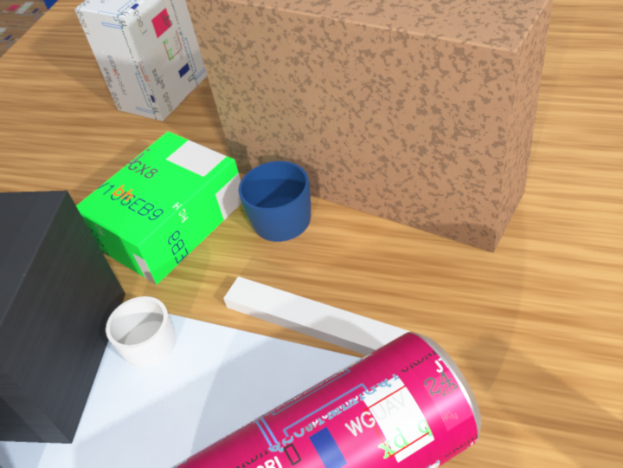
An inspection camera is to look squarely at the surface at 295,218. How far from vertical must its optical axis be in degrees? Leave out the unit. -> 85
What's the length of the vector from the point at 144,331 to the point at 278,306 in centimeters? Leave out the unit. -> 7.4
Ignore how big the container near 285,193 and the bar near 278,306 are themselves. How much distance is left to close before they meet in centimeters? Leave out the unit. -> 3.4
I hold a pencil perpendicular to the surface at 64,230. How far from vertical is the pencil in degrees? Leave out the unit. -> 90
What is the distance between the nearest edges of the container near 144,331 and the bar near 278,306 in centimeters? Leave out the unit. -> 3.0
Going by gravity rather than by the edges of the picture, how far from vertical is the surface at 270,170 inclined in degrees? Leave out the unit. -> 2
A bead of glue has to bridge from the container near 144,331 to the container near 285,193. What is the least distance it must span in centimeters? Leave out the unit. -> 7.2
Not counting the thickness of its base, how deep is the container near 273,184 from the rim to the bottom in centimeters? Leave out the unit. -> 2.7
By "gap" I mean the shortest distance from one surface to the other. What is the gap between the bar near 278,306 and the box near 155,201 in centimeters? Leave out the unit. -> 4.3
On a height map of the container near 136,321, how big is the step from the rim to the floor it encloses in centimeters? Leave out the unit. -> 1.8
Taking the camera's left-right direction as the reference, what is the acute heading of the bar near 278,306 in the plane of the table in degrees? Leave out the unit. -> 26
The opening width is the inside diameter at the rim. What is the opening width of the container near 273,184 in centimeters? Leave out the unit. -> 3.8
